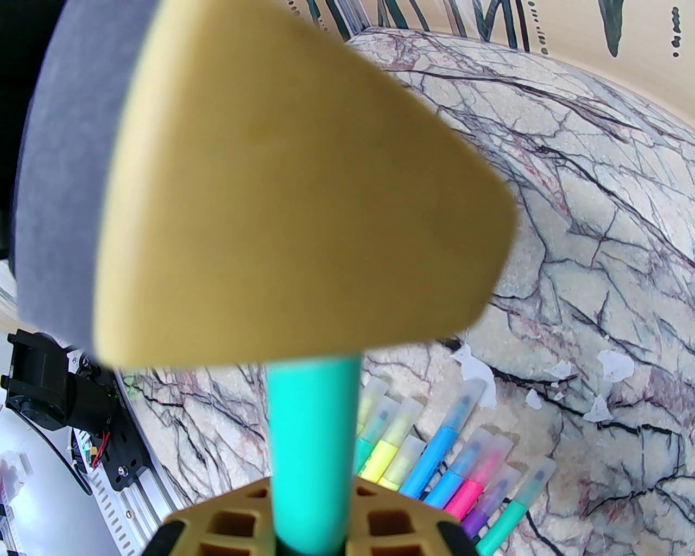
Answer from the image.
range to the teal pen at [313, 434]	4.8 centimetres.
distance between the teal pen at [313, 434] and pixel [474, 94]	45.4 centimetres.
deeper object, pixel [548, 305] vs pixel [336, 20]	Pixel [336, 20].
depth reading for pixel [594, 283]	22.1 centimetres.
lens-to-pixel [524, 55] distance	37.4 centimetres.
pixel [474, 94] camera distance	37.0 centimetres.
which nearer pixel [162, 111] or pixel [199, 422]	Pixel [162, 111].
3D dist pixel [199, 422] to pixel [548, 305]	31.6 centimetres.
